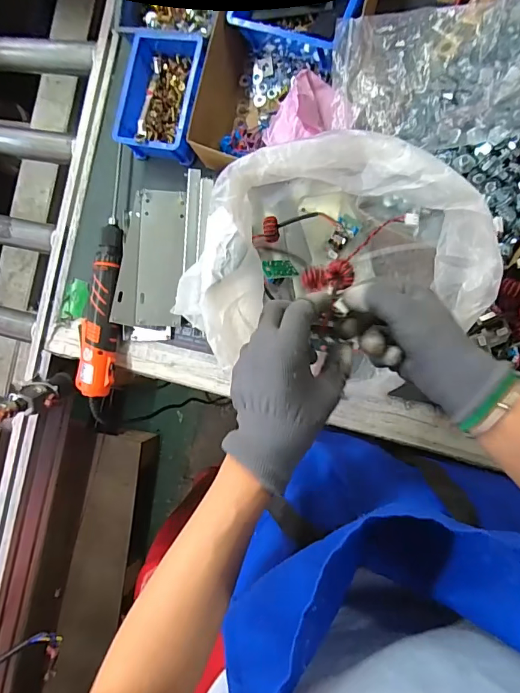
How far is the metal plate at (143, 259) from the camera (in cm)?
58.1
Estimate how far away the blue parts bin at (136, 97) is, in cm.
57.4
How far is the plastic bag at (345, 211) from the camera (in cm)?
43.9
